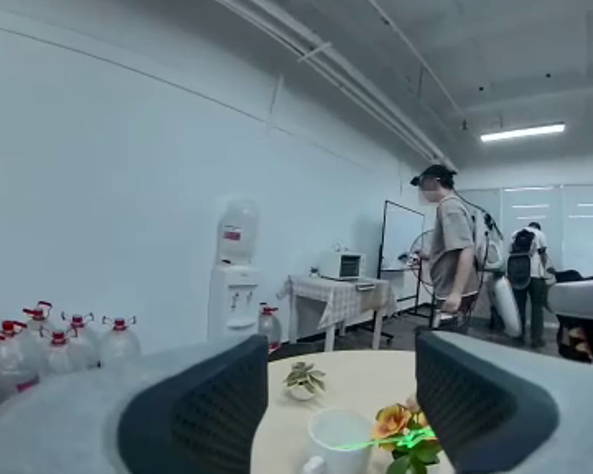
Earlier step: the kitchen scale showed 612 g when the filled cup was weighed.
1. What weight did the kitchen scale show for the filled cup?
The scale showed 612 g for the filled cup.
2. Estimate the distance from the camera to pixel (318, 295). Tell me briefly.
The camera sees pixel (318, 295) at a depth of 7 ft.
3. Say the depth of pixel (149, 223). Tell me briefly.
The z-distance from the camera to pixel (149, 223) is 5 ft.
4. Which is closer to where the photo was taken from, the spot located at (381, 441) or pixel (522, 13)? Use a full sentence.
For the spot located at (381, 441) versus pixel (522, 13), closer to the camera is the spot located at (381, 441).
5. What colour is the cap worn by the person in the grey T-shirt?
Black
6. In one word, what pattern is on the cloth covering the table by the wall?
Checkered
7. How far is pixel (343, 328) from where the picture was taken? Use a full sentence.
From the viewpoint of this photo, pixel (343, 328) is 10 ft away.
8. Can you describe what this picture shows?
A gripper reaches over a round table with a cup, a small potted plant and orange flowers, in a room with a water dispenser, large water bottles and people wearing backpacks.
